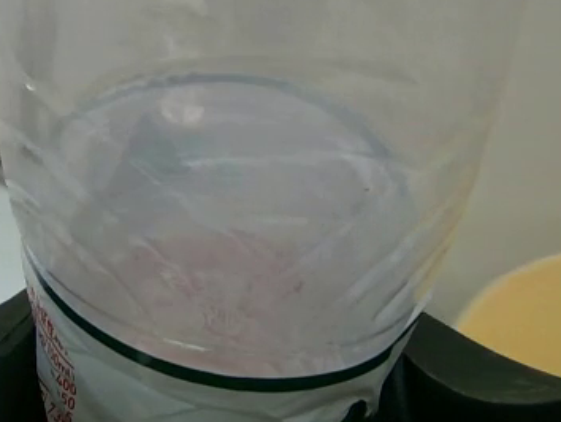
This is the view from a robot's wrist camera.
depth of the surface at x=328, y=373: 0.080 m
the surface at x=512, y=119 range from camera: 0.452 m
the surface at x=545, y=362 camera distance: 0.396 m
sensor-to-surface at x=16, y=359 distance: 0.086 m
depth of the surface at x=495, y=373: 0.076 m
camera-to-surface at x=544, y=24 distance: 0.401 m
